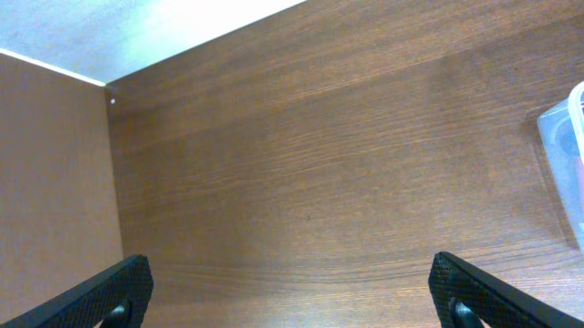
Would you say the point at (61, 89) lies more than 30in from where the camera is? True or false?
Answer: False.
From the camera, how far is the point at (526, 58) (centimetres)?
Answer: The depth is 34.9cm.
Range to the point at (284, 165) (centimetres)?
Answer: It's roughly 44.5cm from the lens.
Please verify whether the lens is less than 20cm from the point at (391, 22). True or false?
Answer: False.
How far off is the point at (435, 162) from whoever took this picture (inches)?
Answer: It's 14.8in away.
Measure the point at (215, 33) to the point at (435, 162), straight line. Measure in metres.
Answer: Estimated: 0.395m.
